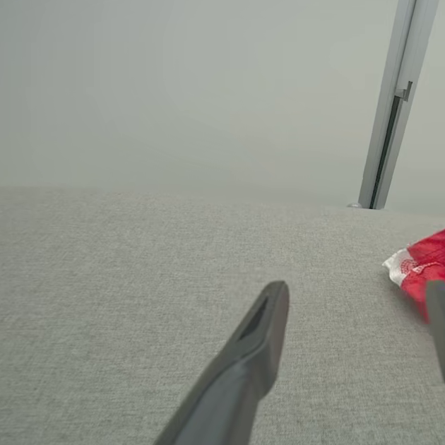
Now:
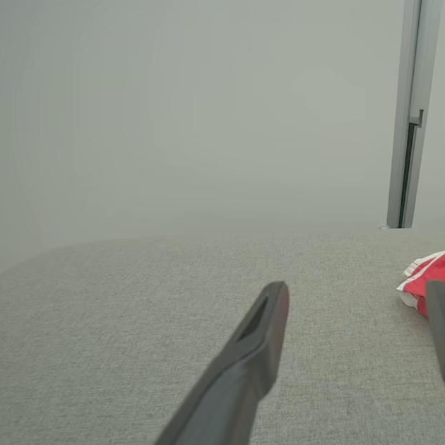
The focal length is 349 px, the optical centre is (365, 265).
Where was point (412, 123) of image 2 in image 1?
[397, 97]
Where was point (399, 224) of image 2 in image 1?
[371, 202]
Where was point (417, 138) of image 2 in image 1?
[402, 112]
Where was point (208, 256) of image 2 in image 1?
[155, 221]
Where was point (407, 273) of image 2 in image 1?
[389, 265]
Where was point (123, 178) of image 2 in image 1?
[57, 112]
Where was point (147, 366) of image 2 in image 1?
[63, 365]
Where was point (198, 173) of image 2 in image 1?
[149, 117]
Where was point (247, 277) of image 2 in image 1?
[202, 252]
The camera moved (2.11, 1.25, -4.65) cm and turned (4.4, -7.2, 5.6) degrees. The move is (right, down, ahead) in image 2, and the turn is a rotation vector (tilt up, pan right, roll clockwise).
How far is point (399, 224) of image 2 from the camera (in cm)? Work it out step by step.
Match in image 1: (371, 202)
Lens distortion: small
With the camera's turn undone = (371, 202) rotated by (-4.4, 7.2, -5.6) degrees = (410, 226)
Shift in x = 410 - 399 = 11 px
Pixels from centre = 410 - 365 = 45 px
Depth = (focal length · move right - pixels from centre · move ahead) / shift = (349 · 2.11 - 45 · (-4.65)) / 11 = (736.39 - (-209.25)) / 11 = 945.64 / 11 = 86.0 cm
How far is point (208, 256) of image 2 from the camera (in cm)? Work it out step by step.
Match in image 1: (155, 221)
Lens distortion: small
With the camera's turn undone = (155, 221) rotated by (-4.4, 7.2, -5.6) degrees = (210, 267)
Shift in y = 267 - 256 = 11 px
Pixels from centre = 267 - 265 = 2 px
Depth = (focal length · move down - pixels from centre · move ahead) / shift = (349 · 1.25 - 2 · (-4.65)) / 11 = (436.25 - (-9.3)) / 11 = 445.55 / 11 = 40.5 cm
